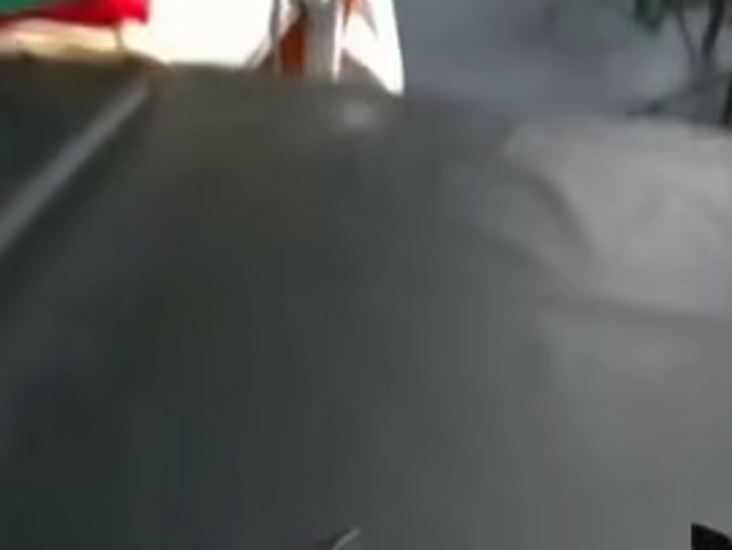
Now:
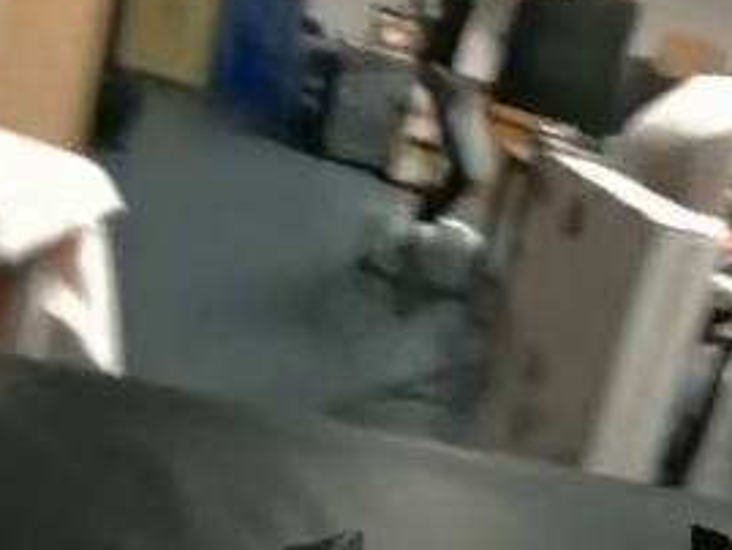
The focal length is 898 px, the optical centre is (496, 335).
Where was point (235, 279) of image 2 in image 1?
[476, 3]
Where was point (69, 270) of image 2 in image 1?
[360, 1]
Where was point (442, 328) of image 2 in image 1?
[691, 38]
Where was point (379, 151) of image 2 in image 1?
out of view
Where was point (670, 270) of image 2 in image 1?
out of view
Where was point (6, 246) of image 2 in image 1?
out of view
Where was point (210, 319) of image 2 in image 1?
[459, 48]
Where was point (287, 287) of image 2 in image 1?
[527, 7]
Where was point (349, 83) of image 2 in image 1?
out of view
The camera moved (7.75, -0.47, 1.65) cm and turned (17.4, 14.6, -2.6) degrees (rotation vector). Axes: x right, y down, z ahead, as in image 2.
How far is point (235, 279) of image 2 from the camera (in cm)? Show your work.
Same point in image 1: (476, 3)
Lens distortion: small
Corrected for the turn = (476, 3) rotated by (-17.4, -14.6, 2.6) degrees = (257, 279)
Parallax in x = 257 - 235 = 22 px
Pixels from centre = 257 - 496 = -239 px
Depth = (focal length * move right - pixels from centre * move ahead) / parallax = (898 * 7.75 - (-239) * 1.65) / 22 = (6959.5 - (-394.35)) / 22 = 7353.85 / 22 = 334.3 cm
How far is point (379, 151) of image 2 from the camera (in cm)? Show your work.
Same point in image 1: out of view, so can't triangulate
Depth by eye: about 627.0 cm
